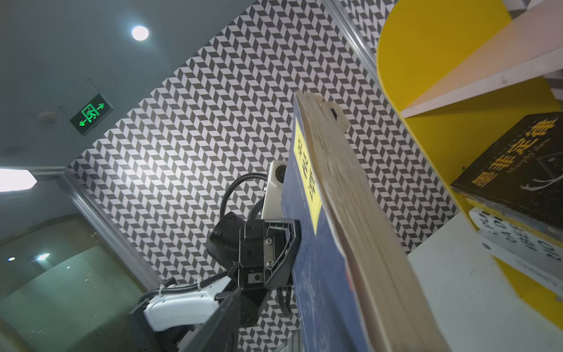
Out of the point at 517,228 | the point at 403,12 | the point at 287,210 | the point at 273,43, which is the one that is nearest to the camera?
the point at 287,210

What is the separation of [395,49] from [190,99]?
0.563m

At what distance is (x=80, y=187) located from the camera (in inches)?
25.35

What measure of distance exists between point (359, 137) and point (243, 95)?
389 mm

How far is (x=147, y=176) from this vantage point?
0.651 metres

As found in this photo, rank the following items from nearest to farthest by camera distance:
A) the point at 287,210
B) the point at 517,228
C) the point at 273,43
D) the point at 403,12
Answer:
the point at 287,210 < the point at 517,228 < the point at 403,12 < the point at 273,43

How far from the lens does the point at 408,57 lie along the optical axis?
0.955 feet

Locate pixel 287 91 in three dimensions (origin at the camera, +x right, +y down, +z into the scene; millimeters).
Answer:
(21, -246, 640)

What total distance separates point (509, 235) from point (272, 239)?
31.3 centimetres

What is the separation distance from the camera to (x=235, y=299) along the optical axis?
0.289ft

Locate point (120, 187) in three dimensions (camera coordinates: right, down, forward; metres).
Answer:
(-0.506, 0.034, 0.652)

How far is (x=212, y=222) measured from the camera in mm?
666

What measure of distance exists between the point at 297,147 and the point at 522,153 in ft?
1.028

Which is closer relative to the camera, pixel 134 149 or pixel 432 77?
pixel 432 77

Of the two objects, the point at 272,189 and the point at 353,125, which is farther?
the point at 353,125

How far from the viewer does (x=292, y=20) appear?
62.3 centimetres

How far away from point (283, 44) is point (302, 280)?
65.6 centimetres

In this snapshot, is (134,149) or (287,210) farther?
(134,149)

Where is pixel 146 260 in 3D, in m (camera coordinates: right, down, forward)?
(-0.436, 0.255, 0.669)

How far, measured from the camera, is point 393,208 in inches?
26.60

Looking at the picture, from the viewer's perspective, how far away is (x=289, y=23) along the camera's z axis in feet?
2.047

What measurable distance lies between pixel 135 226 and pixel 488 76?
2.745 feet

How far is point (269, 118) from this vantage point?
25.43 inches
